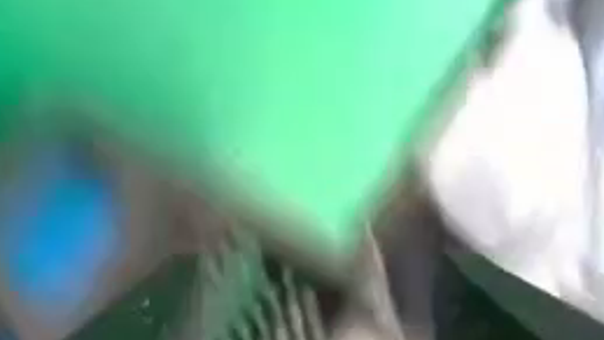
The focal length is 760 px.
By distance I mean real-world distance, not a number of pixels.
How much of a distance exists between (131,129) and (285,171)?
0.195 feet

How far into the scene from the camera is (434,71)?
0.871 ft

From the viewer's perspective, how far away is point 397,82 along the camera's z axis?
0.841 ft

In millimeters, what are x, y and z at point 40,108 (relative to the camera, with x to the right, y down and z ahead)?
(-65, -15, 182)

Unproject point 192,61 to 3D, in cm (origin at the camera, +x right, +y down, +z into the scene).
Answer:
(-3.0, -2.9, 20.3)

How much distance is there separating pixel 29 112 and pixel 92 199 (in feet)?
0.11

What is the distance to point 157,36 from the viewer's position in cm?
19.4

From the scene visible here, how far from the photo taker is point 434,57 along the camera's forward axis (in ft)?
0.86

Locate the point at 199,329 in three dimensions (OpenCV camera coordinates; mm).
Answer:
(-12, 18, 87)

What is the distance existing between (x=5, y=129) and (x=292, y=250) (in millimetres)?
81

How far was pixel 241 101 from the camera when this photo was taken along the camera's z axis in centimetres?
22.0

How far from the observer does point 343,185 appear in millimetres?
262

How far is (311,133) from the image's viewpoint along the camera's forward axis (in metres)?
0.24

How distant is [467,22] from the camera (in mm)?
265

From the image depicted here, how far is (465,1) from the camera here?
260 millimetres
